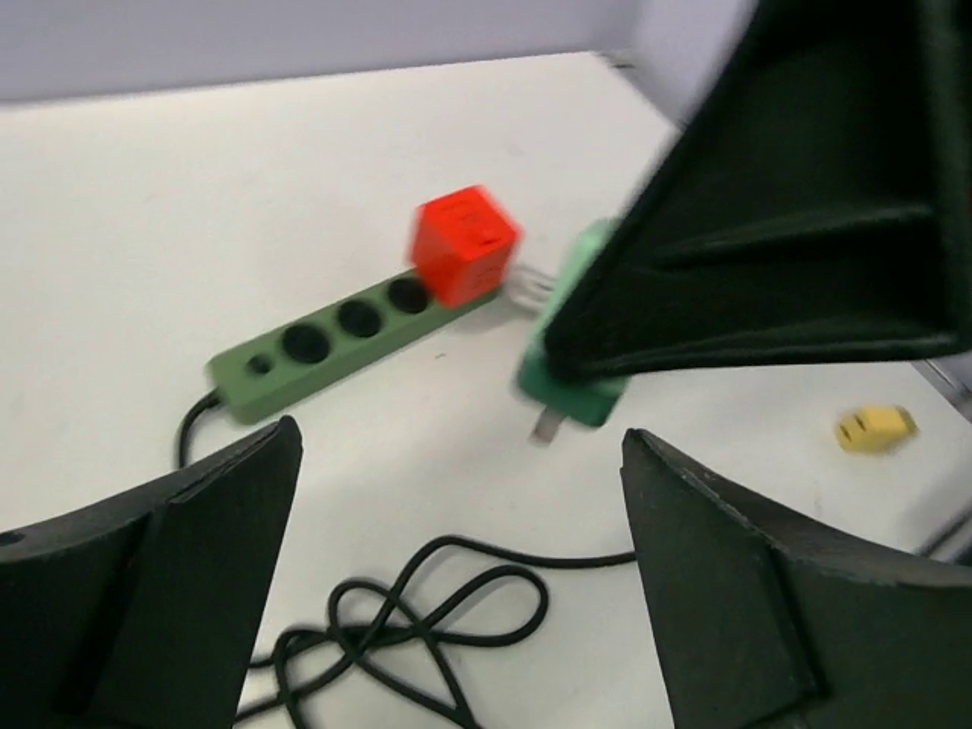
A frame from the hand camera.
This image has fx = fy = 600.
**Question:** How far off is the green power strip at (268, 372) from whoever took this picture? Reply in plain English.
**Answer:** The estimated depth of the green power strip at (268, 372) from the camera is 0.403 meters.

**Question:** What is the forward (approach-axis) distance from the jaw tips to the red cube-shaped socket block? Reply in plain English.
**Answer:** Looking down the gripper's axis, the fingertips are behind the red cube-shaped socket block by 0.258 meters.

**Question:** Please report the left/right offset of the green power strip at (268, 372) from the gripper. Reply in plain English.
**Answer:** The side-to-side move that centers the gripper on the green power strip at (268, 372) is 0.143 meters to the left.

